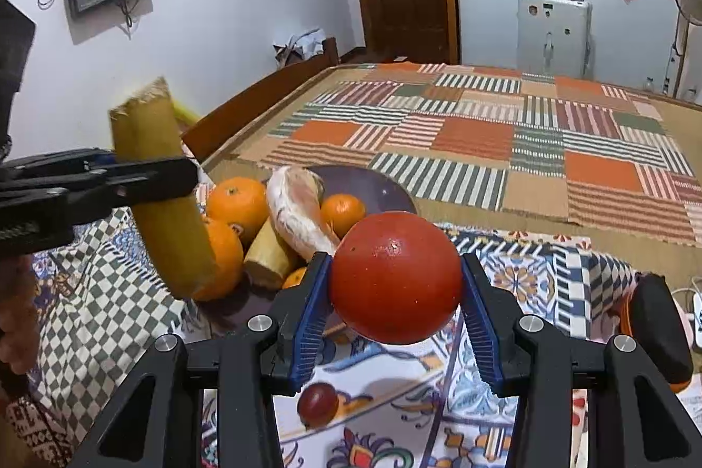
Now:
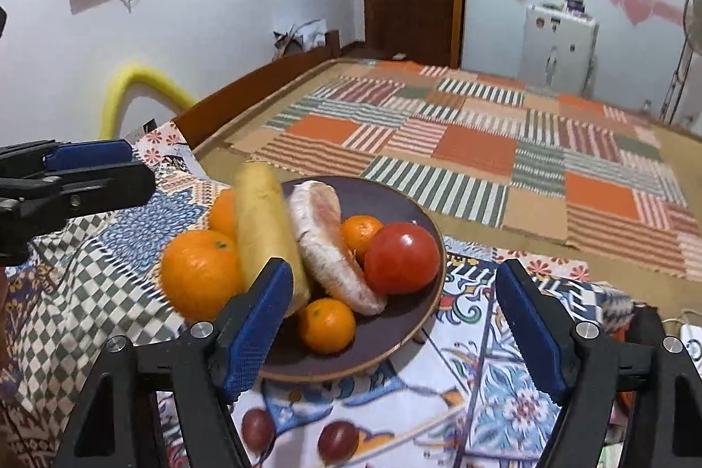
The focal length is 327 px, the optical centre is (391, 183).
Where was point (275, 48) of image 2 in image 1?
[276, 61]
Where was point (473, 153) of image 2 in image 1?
[472, 142]
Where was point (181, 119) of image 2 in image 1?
[187, 135]
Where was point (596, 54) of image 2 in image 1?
[592, 36]
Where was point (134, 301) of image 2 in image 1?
[144, 292]
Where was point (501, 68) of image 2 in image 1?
[499, 59]
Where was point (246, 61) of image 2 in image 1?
[248, 76]
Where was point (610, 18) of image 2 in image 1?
out of view
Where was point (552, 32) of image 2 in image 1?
[545, 18]
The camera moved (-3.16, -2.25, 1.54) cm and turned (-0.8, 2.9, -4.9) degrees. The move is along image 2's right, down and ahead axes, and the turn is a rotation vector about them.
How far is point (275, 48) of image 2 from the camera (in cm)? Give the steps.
In image 1: (276, 61)
Lens distortion: too large to triangulate
Estimated depth: about 179.8 cm
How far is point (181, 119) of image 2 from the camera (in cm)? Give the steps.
In image 1: (187, 135)
Lens distortion: too large to triangulate
Estimated depth: about 68.4 cm
